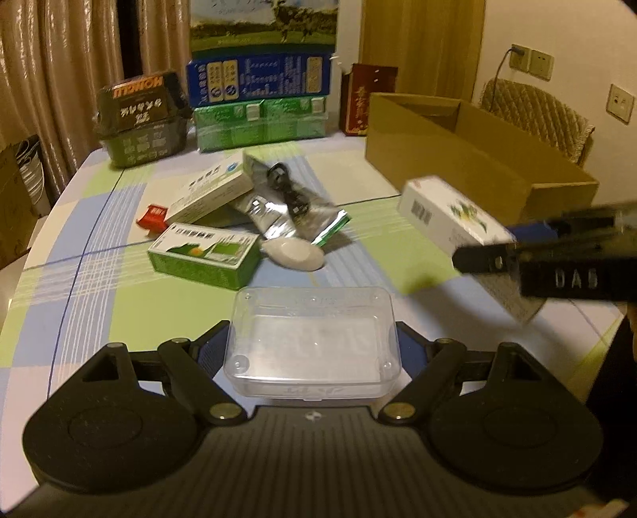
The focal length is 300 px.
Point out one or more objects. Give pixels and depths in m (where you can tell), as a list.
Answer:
- checked tablecloth (79, 287): 0.276 m
- clear plastic case (312, 342)

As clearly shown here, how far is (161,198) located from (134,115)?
0.632 feet

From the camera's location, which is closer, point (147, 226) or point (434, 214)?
point (434, 214)

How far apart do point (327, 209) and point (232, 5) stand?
41.4cm

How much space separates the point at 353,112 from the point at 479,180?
388 mm

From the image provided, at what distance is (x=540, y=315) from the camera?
25.9cm

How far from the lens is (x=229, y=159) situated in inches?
14.26

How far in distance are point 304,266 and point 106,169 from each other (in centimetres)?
51.5

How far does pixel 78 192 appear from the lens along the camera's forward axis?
1.440 feet

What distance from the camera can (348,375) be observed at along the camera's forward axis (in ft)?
0.391

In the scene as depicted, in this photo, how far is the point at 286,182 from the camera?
336 mm

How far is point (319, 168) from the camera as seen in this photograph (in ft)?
1.625

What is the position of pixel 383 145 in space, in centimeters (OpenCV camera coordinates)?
(11.6, -17.7, 45.4)

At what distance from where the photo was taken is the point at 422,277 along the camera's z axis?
1.016ft

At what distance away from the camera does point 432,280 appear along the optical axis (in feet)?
1.003

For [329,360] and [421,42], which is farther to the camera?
[421,42]

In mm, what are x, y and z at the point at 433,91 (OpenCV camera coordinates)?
(408, -547, 833)
